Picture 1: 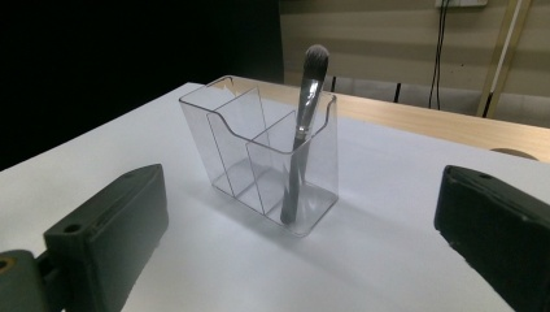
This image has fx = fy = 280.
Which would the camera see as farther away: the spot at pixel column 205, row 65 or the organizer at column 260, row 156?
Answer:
The spot at pixel column 205, row 65
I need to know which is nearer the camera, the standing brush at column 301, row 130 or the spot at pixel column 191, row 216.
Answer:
The standing brush at column 301, row 130
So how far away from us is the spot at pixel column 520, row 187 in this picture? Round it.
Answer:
Approx. 23 centimeters
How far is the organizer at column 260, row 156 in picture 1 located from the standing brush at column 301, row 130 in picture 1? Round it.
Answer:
Approx. 4 centimeters
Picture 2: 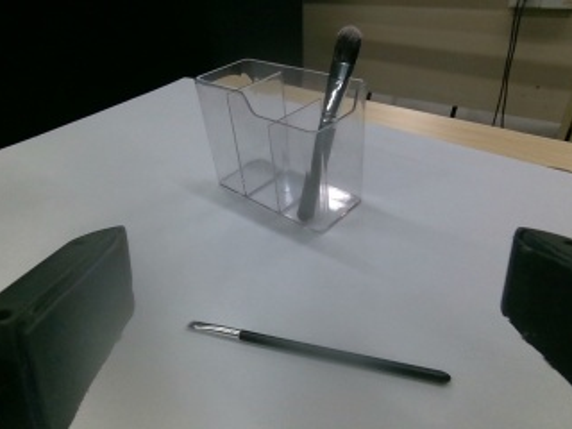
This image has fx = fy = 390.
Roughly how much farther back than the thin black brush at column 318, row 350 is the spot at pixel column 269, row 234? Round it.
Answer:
Approx. 9 centimeters
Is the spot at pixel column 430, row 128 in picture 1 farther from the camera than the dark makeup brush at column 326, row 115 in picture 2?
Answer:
Yes
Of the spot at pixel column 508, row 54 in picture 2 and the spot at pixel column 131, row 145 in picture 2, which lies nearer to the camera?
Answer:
The spot at pixel column 131, row 145 in picture 2
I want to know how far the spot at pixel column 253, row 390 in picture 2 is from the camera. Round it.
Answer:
Approx. 20 centimeters
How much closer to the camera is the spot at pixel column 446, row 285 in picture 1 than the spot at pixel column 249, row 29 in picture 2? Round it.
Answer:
95 centimeters
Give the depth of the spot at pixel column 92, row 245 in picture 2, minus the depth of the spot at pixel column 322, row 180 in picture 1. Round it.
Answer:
-15 centimeters
